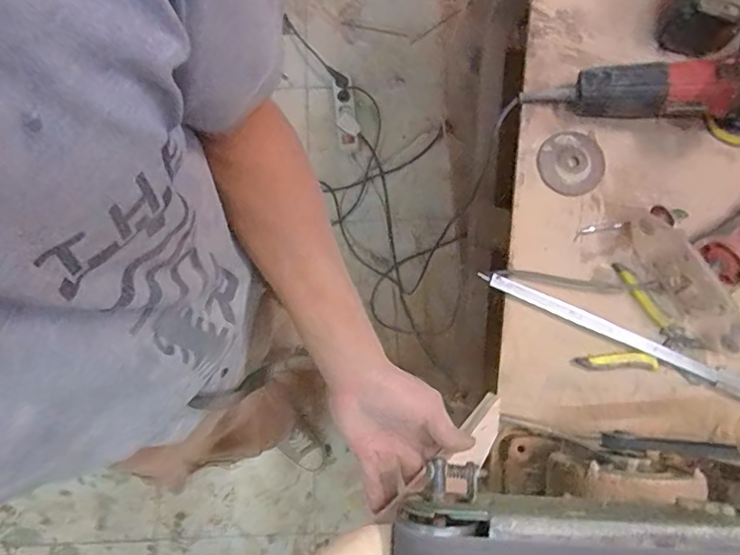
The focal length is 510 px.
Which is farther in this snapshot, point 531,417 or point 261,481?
point 261,481

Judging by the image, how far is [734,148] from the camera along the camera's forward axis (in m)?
0.694

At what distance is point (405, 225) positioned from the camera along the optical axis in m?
1.379

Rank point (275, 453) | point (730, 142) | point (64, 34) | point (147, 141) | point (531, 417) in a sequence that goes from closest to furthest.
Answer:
point (64, 34) → point (147, 141) → point (531, 417) → point (730, 142) → point (275, 453)

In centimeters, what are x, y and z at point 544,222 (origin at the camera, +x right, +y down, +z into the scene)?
(23.0, -7.2, 67.1)

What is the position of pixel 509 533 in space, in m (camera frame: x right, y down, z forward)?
(0.098, 0.180, 0.357)

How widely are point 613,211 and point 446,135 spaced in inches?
30.49

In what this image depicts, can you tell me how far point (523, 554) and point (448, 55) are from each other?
134.3 cm

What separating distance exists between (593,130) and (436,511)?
542mm

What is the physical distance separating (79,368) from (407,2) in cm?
148.9

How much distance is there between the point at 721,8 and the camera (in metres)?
0.648

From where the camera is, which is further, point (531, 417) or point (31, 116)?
point (531, 417)

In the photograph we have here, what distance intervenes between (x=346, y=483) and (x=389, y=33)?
1.242m

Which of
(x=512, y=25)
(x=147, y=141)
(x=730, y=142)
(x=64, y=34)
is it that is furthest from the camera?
(x=512, y=25)

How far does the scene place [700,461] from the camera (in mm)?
474

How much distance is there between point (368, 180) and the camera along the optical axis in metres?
1.398

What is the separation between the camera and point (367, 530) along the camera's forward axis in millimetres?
394

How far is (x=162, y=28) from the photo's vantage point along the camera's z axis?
0.209 metres

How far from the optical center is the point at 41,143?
181 mm

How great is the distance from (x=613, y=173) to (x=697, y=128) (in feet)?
0.456

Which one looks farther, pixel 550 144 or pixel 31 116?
pixel 550 144

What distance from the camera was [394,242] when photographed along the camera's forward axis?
4.531 feet

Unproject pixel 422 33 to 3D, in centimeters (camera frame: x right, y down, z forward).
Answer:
(14.8, -69.4, 144.5)
